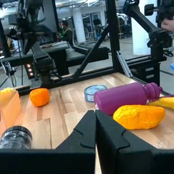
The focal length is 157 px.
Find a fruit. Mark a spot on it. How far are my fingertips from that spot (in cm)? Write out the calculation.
Where the fingertips would meet: pixel (95, 115), depth: about 11.0 cm
Fruit: pixel (39, 96), depth: about 56.7 cm
Forward = object depth - fingertip depth = 56.7 - 11.0 = 45.7 cm
Right of the fingertips: about -15.9 cm
Down from the fingertips: about 1.2 cm
Distance = sqrt(forward^2 + right^2 + down^2) = sqrt(45.7^2 + (-15.9)^2 + 1.2^2) = 48.4 cm
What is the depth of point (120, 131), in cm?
7.3
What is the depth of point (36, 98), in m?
0.566
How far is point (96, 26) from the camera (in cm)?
409.1
